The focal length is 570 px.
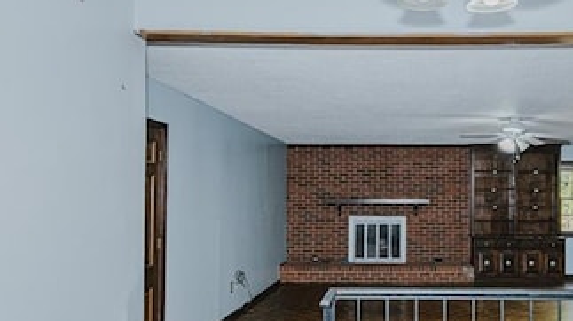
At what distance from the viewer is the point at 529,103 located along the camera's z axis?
476 cm

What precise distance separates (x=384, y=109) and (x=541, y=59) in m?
2.05

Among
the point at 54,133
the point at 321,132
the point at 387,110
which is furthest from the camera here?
the point at 321,132

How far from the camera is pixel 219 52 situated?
3.54 meters

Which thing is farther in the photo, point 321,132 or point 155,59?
point 321,132

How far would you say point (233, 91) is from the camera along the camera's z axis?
4657mm

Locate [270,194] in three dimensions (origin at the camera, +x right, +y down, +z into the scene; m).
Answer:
(-0.18, 0.46, 7.77)

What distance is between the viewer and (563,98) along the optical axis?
448cm

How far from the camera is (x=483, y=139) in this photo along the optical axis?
7445 millimetres

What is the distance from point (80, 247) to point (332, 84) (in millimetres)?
2310

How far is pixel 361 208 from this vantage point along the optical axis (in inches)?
347

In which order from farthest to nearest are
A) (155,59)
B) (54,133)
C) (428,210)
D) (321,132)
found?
(428,210) > (321,132) > (155,59) > (54,133)

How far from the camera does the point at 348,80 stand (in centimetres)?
412

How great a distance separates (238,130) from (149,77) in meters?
2.14

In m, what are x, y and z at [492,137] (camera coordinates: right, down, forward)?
(2.73, -0.31, 7.20)

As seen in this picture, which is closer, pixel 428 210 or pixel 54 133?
pixel 54 133

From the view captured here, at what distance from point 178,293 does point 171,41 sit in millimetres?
2270

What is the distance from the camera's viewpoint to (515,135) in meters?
5.81

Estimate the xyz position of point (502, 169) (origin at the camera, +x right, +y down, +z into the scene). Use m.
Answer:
(3.34, 0.13, 8.35)

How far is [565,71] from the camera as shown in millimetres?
3595

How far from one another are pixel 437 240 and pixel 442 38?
6315 mm

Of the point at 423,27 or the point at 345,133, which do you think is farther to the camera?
the point at 345,133

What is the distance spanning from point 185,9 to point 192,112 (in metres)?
2.13
